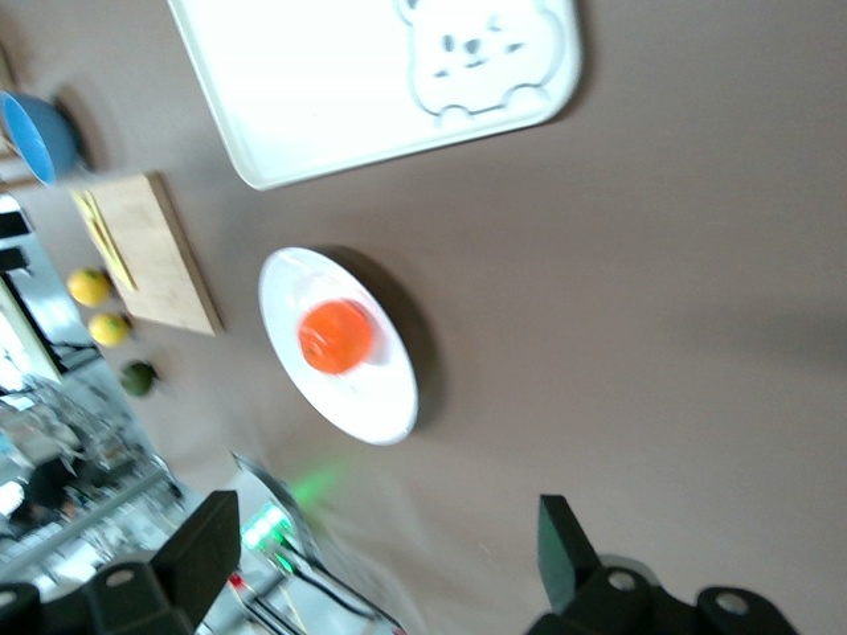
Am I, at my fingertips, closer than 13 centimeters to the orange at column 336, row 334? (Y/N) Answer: N.
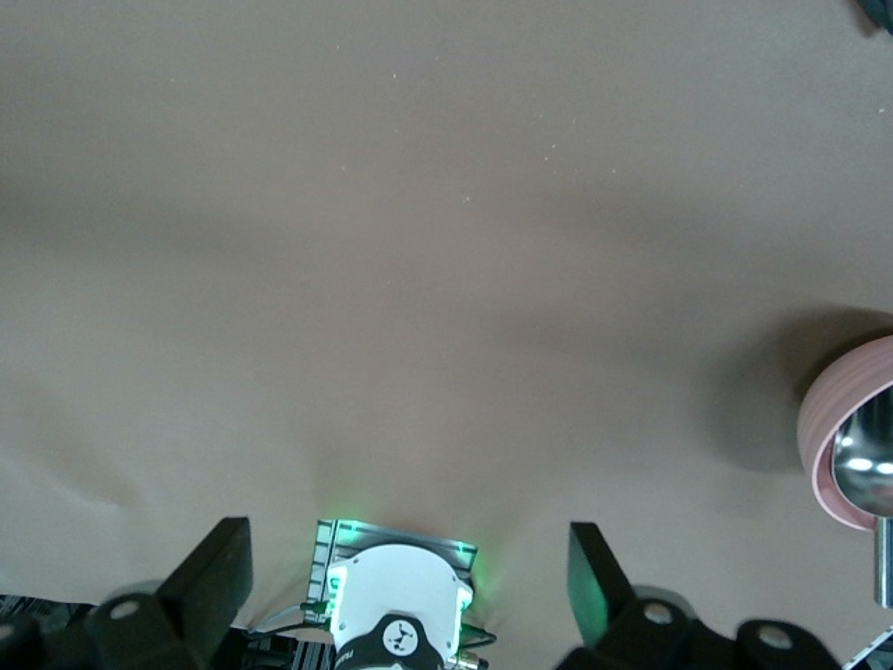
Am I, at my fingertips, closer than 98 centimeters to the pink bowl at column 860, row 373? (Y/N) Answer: Y.
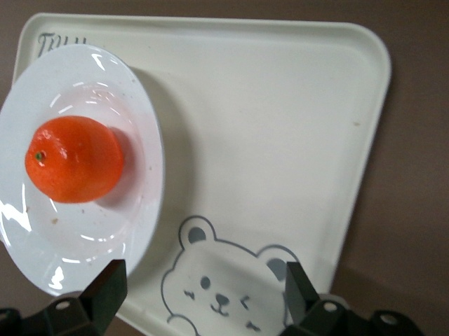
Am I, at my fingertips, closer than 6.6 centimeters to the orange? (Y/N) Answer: N.
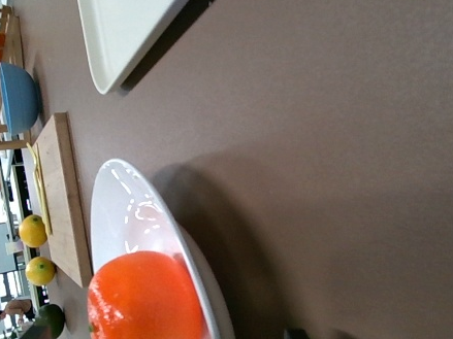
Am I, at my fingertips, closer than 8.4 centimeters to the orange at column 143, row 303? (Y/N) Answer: Y.
